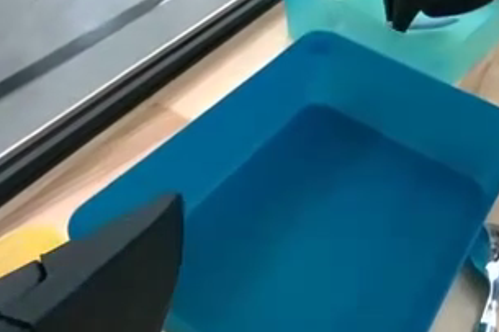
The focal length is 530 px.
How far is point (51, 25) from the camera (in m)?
2.078
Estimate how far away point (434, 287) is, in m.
0.342
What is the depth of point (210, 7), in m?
2.264
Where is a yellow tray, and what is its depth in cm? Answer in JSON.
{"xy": [18, 249], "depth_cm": 26.9}
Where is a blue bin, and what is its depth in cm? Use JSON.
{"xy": [339, 170], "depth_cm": 41.1}
